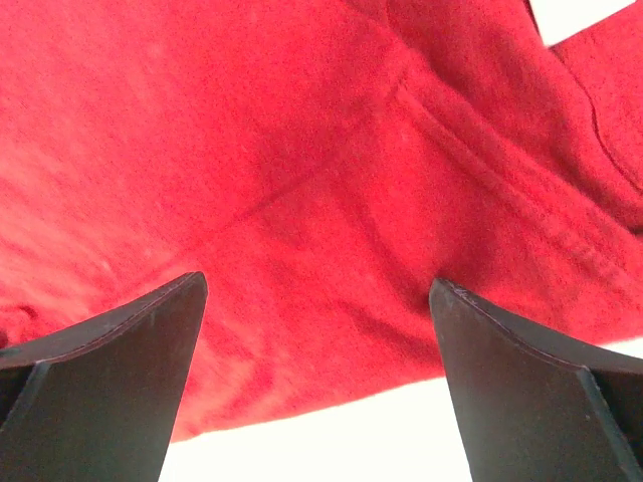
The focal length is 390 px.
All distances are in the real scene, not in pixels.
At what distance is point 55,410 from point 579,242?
0.15 metres

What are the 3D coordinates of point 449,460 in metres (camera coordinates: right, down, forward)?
(0.060, 0.105, 0.186)

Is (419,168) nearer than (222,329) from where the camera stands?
Yes

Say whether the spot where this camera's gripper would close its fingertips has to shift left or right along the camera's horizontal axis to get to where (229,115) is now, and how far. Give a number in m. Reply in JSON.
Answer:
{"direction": "left", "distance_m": 0.031}

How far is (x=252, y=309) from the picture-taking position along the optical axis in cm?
17.2

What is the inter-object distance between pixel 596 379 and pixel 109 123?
0.560ft

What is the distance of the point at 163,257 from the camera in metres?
0.17

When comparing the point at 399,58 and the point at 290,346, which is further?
the point at 290,346

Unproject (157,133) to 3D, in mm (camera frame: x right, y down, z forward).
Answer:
(-64, -41, 151)

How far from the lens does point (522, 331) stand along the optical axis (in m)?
0.09

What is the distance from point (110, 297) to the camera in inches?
7.40

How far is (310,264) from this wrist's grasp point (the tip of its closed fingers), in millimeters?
14

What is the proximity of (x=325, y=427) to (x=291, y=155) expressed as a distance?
0.440ft

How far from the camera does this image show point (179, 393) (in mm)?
125

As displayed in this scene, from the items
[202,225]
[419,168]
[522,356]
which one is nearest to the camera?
[522,356]

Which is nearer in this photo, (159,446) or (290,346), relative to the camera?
(159,446)

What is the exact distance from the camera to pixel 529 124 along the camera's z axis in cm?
12.5

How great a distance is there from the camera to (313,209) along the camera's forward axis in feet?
0.50

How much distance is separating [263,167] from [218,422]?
0.14 metres

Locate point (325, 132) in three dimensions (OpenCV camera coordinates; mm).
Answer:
(1, -38, 139)

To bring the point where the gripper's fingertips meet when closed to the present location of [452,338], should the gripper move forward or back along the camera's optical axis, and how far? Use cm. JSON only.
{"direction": "back", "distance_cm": 2.4}

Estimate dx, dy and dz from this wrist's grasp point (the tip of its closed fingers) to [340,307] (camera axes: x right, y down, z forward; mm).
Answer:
(10, 10, 16)

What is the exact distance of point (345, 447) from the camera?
196 millimetres

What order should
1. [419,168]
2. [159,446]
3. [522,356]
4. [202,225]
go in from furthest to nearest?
1. [202,225]
2. [419,168]
3. [159,446]
4. [522,356]

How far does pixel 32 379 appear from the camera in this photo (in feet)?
0.20

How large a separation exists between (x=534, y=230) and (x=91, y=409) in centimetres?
13.9

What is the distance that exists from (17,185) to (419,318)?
184mm
